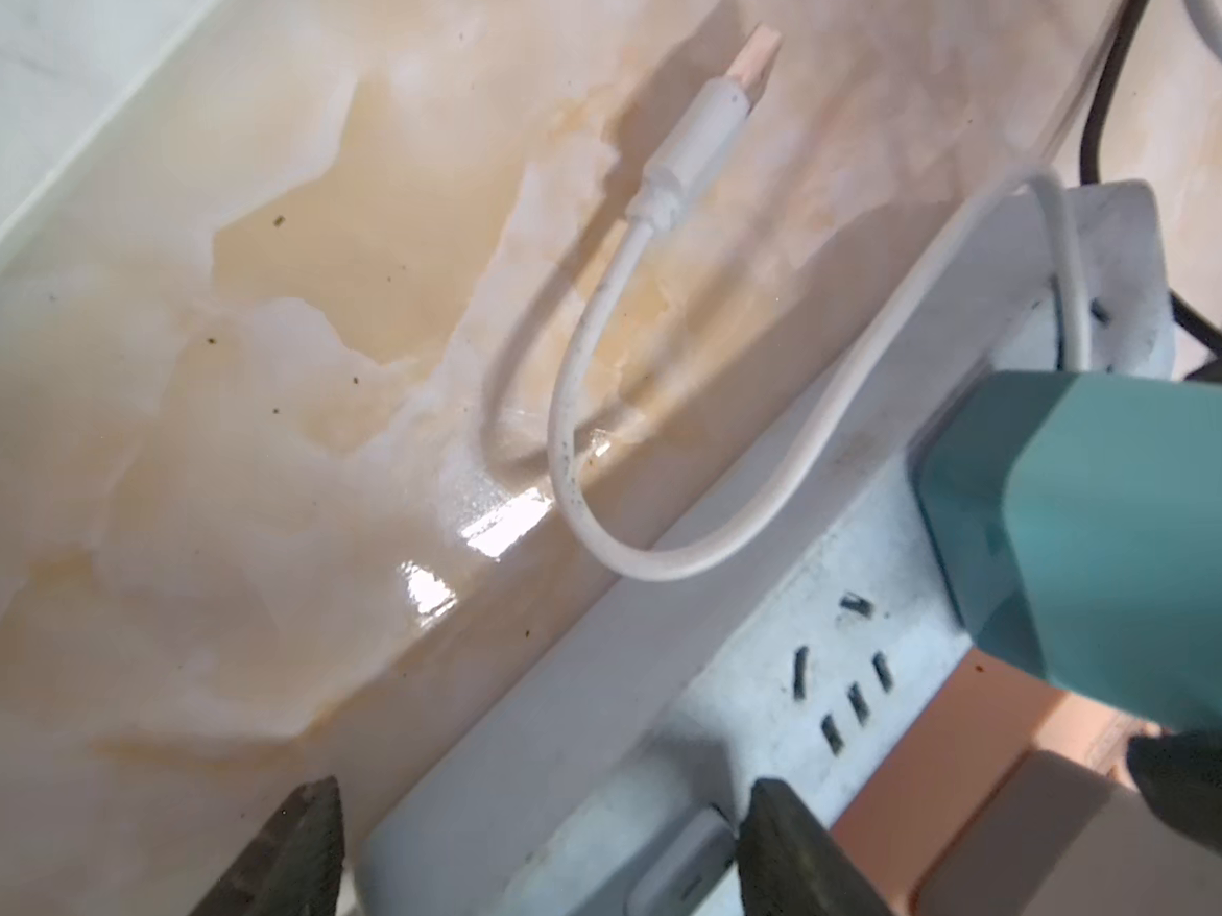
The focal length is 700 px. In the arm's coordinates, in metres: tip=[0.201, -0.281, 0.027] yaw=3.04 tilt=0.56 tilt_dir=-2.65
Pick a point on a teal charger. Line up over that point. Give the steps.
Teal charger: at (1192, 545)
Where the gripper would land: (525, 833)
Gap right in the picture ≈ 0.063 m
Gap up in the picture ≈ 0.041 m
Picture right, in the arm's axes = (cos(yaw), sin(yaw)) = (cos(3.04), sin(3.04)) = (-0.995, 0.101)
Picture up, in the arm's axes = (-sin(yaw), cos(yaw)) = (-0.101, -0.995)
Move = gap right × picture right + gap up × picture up = 0.063 × (-0.995, 0.101) + 0.041 × (-0.101, -0.995) = (-0.067, -0.034) m
Goal = tip + move = (0.201, -0.281) + (-0.067, -0.034) = (0.134, -0.315) m
Distance to move = √((-0.067)² + (-0.034)²) = 0.075 m
Lined up before the move (within 0.02 m)? 0.075 ≥ 0.02, so no
